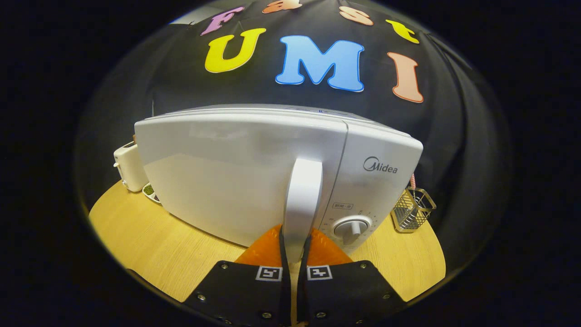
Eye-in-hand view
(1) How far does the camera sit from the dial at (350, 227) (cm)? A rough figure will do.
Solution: 13
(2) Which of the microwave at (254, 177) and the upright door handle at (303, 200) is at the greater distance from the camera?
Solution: microwave
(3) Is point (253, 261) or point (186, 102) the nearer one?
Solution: point (253, 261)
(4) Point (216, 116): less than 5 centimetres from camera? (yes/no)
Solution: no
